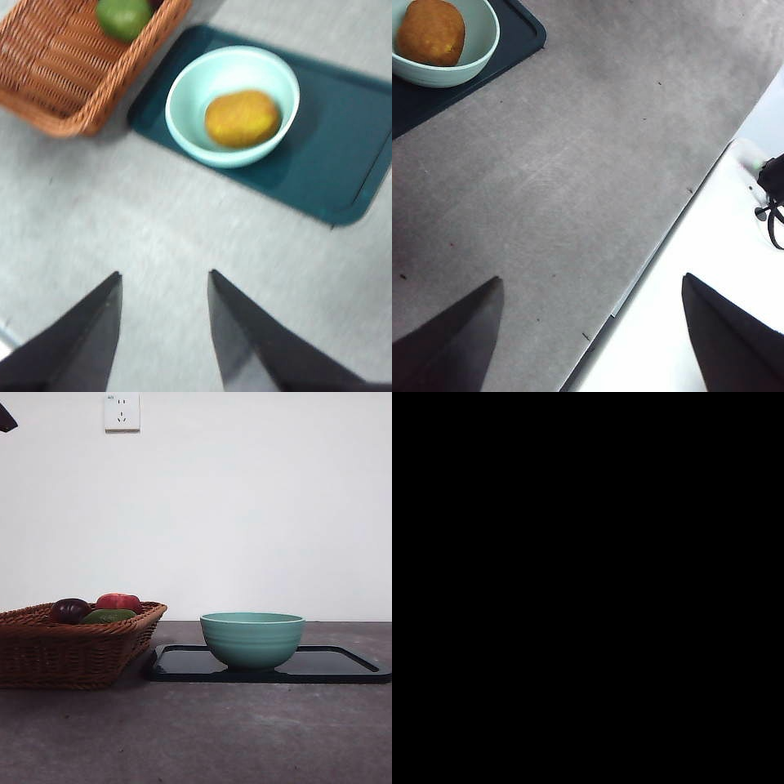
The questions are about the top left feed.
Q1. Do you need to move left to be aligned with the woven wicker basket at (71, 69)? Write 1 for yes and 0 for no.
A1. 1

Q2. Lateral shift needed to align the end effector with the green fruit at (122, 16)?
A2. 45 mm to the left, roughly.

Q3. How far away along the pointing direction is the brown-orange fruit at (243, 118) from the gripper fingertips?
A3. Close to 244 mm.

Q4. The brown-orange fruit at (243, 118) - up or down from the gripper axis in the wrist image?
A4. It's up.

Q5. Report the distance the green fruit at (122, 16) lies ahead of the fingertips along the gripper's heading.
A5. Approximately 353 mm.

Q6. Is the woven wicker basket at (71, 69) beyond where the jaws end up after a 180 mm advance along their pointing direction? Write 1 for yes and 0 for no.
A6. 1

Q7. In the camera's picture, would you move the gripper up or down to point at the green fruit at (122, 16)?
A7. Needs to go up.

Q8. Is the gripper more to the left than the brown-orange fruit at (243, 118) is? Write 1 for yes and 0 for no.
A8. 1

